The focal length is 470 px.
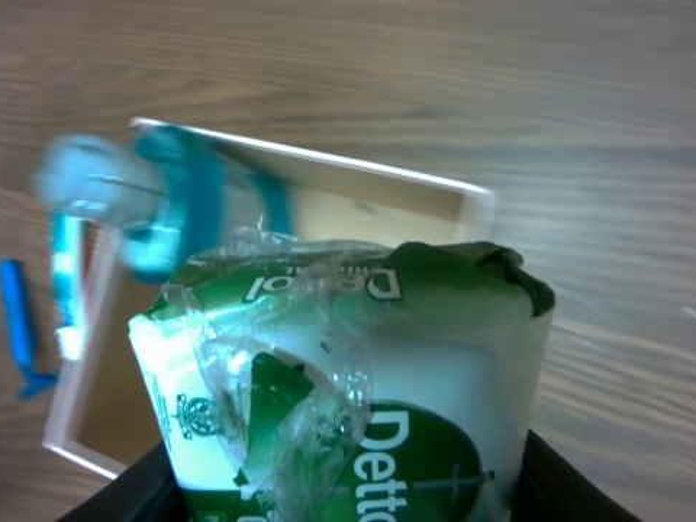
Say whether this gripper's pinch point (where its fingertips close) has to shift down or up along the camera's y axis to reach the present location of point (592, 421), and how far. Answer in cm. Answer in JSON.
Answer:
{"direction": "down", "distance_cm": 6.1}

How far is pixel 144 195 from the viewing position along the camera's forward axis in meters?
0.199

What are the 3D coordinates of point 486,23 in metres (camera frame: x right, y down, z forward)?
(0.094, -0.161, 0.315)

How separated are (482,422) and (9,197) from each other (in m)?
0.472

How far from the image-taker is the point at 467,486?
0.063m

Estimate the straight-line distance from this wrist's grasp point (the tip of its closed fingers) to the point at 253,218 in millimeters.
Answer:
204

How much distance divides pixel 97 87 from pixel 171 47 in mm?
75

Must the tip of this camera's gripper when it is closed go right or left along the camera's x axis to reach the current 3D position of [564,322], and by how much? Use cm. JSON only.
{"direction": "right", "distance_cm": 13.2}

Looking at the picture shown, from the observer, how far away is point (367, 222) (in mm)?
321

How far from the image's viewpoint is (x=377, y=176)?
30.7cm

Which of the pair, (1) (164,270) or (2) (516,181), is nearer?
(1) (164,270)

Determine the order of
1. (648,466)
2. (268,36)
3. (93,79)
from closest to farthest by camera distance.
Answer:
1. (648,466)
2. (268,36)
3. (93,79)

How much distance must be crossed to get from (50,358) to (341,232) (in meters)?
0.263

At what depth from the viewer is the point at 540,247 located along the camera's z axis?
0.962ft

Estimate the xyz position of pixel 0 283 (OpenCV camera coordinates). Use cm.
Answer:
(-29.7, 1.9, 40.1)

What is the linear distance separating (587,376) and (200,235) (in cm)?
23.5

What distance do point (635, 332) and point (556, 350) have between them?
0.046 metres

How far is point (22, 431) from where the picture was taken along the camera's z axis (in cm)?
38.1

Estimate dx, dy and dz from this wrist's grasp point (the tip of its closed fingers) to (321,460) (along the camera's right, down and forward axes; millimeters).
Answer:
(-4, -8, -34)

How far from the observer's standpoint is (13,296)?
0.380 metres

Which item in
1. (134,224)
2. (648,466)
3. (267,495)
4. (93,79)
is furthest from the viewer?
(93,79)

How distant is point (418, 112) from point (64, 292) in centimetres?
29.6

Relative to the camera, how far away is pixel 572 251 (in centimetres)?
28.8

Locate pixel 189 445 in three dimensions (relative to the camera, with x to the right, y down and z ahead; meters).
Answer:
(-0.021, 0.024, 0.062)

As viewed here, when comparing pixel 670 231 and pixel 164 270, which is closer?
pixel 164 270

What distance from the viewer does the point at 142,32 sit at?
38.8 centimetres

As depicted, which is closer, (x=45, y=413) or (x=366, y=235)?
(x=366, y=235)
